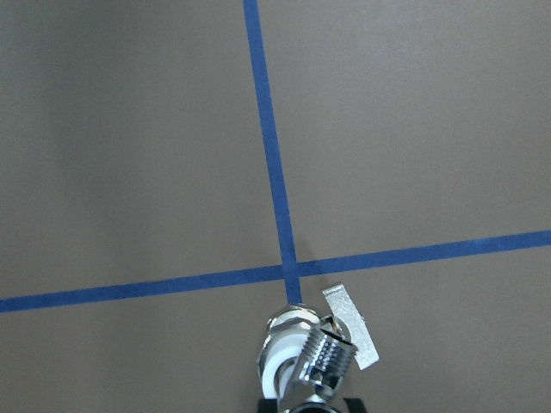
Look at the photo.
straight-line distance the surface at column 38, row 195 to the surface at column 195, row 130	12.5cm
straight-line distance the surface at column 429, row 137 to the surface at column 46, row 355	30.8cm
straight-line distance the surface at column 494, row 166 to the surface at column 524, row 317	10.1cm
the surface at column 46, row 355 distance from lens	28.3cm
